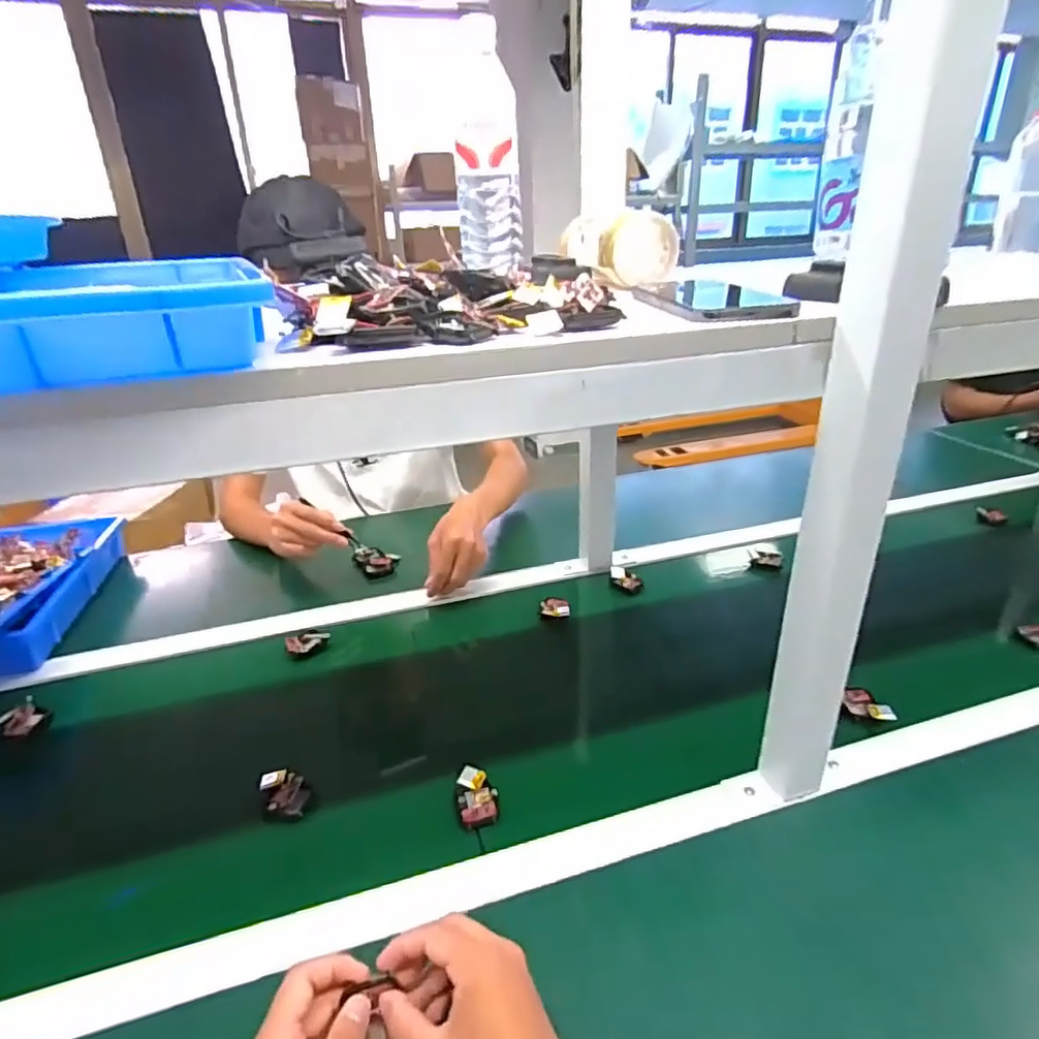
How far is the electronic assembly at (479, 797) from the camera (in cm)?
58.8
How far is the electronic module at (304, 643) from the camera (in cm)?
81.2
